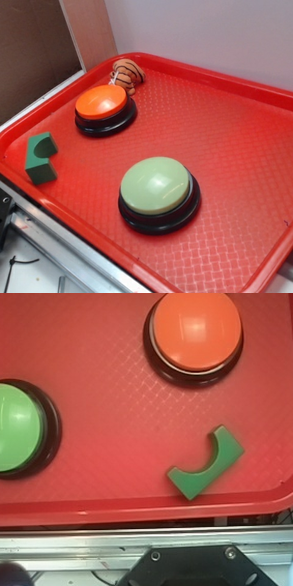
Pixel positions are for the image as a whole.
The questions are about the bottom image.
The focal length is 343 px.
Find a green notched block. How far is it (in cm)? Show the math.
Location: (212, 473)
Edges: (178, 488), (234, 437)
Span in pixels = sqrt((234 - 178)**2 + (488 - 437)**2) = 76 px
Actual span ~ 6.3 cm
Distance = focal length * actual span / span in pixels = 343 * 6.3 / 76 = 28.4 cm
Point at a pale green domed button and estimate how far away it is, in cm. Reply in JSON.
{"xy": [2, 427], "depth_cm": 26.9}
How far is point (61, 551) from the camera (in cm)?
29.1
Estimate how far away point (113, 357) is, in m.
0.304
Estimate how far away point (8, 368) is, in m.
0.302
